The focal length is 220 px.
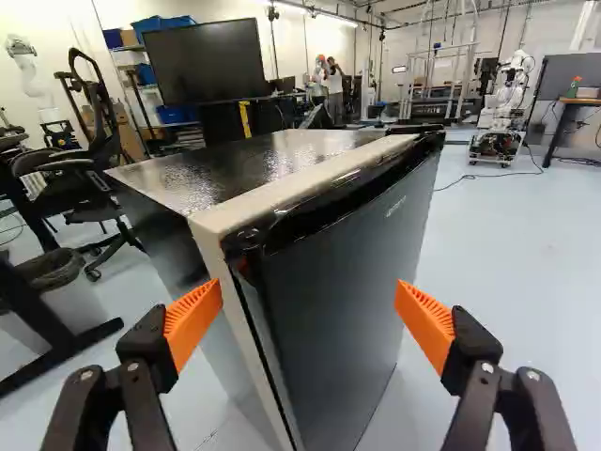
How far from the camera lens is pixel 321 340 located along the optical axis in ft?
0.842

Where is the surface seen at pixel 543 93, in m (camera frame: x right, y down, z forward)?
(2.814, -1.714, 2.581)

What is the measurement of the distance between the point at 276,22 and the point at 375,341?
288.60 inches

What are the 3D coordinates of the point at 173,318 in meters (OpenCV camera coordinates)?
(-0.080, 0.049, 0.131)

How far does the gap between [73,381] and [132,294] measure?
1.431 meters

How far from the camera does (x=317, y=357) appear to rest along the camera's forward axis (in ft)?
0.860

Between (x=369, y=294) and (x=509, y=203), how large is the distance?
2336 mm

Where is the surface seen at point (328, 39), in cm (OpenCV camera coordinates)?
(55.9, -592.5, 669.3)

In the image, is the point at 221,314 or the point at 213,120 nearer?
the point at 221,314

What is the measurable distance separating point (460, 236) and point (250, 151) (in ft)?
5.428

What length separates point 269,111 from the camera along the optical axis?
4.038 meters

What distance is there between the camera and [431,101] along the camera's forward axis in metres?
5.204

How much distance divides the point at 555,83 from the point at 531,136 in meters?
0.658

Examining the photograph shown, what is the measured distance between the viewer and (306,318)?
21.7 centimetres

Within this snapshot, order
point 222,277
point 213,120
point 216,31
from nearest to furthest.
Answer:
point 222,277, point 216,31, point 213,120

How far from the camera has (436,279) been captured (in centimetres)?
118.3

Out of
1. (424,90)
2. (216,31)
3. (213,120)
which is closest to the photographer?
(216,31)

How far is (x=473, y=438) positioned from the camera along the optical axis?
0.251 feet

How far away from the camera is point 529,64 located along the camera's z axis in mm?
2171

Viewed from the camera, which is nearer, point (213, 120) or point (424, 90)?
point (213, 120)

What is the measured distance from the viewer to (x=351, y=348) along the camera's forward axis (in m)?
0.347

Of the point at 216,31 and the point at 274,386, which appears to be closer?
the point at 274,386

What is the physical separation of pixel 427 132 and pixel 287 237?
0.399 meters
